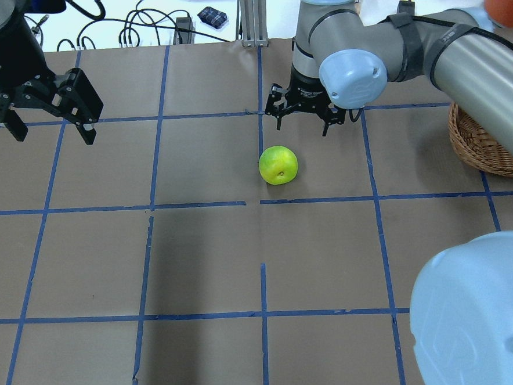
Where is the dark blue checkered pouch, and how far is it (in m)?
(213, 18), 1.210 m
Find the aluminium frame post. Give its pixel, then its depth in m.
(253, 13), 0.973 m
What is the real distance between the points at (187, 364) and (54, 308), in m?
0.296
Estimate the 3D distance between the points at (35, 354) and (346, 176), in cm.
72.7
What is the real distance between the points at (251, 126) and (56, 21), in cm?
79.0
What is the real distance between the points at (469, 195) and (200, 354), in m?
0.645
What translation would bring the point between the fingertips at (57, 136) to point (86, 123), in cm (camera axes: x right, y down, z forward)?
5.2, -0.9, -3.7
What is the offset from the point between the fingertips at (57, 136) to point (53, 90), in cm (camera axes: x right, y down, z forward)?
3.7, -3.4, -8.5
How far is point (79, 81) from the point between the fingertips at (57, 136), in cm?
11.6
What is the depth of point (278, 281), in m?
0.805
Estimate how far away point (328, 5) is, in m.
0.532
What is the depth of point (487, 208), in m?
0.847
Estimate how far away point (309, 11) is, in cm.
55.4
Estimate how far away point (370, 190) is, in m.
0.882
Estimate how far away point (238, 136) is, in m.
0.956
